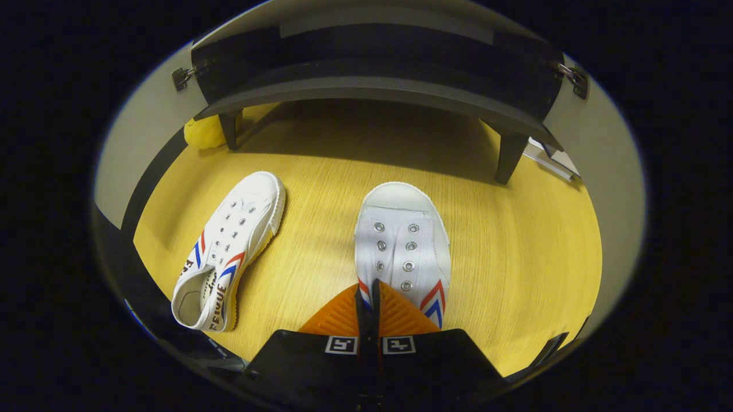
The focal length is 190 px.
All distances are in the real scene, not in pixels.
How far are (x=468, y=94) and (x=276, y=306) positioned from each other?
29.8 centimetres

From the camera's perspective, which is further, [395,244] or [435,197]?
[435,197]

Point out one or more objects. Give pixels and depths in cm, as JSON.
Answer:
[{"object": "cabinet leg", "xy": [230, 129], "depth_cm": 22.8}]

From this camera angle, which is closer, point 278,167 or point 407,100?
point 407,100

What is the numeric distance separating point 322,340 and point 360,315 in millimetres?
38

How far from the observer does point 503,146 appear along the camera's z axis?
181mm

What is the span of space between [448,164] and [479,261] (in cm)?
15.2

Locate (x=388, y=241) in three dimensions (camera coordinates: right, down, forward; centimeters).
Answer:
(1.8, 3.4, 15.1)

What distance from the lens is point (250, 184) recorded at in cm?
17.9

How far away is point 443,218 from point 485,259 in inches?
2.93

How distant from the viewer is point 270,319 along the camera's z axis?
0.445ft

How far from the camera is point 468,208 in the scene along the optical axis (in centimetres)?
20.0

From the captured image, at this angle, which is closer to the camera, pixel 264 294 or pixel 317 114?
pixel 264 294

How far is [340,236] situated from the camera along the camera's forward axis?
0.602ft

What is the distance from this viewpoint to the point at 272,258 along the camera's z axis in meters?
0.170

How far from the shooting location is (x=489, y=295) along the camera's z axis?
146mm

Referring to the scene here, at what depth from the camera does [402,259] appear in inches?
5.69

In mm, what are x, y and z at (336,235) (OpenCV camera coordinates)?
(-31, 34, 184)
